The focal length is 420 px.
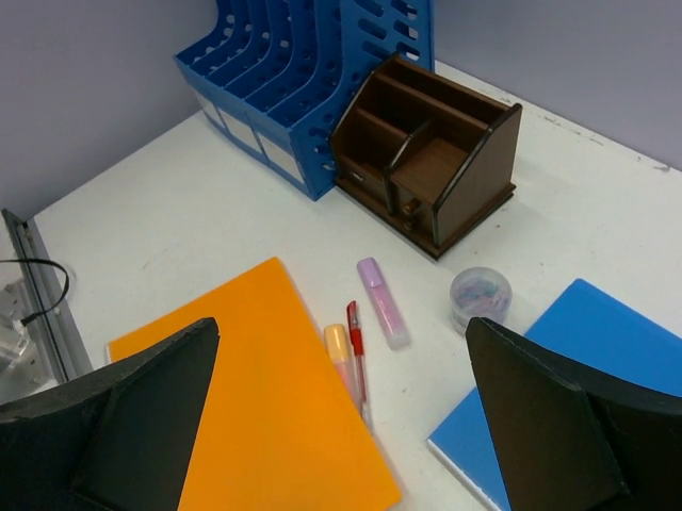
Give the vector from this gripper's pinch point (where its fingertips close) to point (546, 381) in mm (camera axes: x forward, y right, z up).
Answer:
(-57, 46, -4)

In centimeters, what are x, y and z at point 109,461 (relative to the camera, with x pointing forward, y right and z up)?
(8.1, -4.6, -4.0)

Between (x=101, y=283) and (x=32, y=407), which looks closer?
(x=32, y=407)

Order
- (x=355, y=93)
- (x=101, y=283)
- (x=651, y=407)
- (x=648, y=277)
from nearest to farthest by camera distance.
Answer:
(x=651, y=407)
(x=648, y=277)
(x=355, y=93)
(x=101, y=283)

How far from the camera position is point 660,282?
432mm

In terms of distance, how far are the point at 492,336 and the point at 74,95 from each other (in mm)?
778

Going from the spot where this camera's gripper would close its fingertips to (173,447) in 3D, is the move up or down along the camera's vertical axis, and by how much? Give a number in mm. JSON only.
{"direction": "down", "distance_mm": 27}

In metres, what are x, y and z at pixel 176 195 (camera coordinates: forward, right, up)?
(0.659, -0.268, 0.100)

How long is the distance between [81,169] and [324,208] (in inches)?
18.85

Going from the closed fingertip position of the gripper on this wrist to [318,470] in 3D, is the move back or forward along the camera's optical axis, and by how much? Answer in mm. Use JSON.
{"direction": "forward", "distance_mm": 239}

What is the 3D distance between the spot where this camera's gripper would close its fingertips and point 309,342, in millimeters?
326

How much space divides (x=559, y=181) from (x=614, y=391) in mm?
515

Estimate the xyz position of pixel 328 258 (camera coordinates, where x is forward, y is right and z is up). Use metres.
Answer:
(0.534, -0.022, 0.001)

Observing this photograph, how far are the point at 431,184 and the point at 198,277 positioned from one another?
1.064ft

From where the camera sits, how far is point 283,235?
0.569 m

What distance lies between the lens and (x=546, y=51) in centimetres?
55.0

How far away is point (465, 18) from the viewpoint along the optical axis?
617mm

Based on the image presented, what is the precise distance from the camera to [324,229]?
0.561m

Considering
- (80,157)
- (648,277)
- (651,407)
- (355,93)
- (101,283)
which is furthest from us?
(80,157)

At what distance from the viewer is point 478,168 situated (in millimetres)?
437

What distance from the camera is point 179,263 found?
22.80 inches

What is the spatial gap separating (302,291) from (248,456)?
0.627 ft

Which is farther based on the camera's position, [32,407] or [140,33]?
[140,33]

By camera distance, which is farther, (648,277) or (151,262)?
(151,262)

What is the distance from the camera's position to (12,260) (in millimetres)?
638

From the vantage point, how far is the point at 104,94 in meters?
0.688

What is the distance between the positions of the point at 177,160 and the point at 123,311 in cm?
28.4
